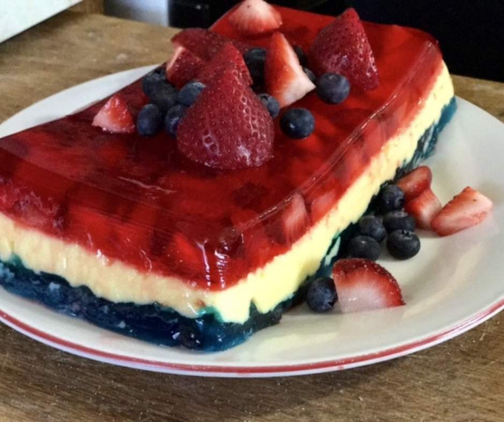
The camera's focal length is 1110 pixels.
The halved strawberry at [227, 126] less wide than 2cm? Reply YES or NO.
NO
Next: overall length of the blueberry at [256, 64]. Reply in plain English.
It's 1.5cm long.
If I'm looking through this camera, how far away is the halved strawberry at [227, 126]? Reply in plain English.
41.0cm from the camera.
How far into the scene is the blueberry at [256, 64], counting from the camera? Reply in plain English.
Its depth is about 46.6cm.
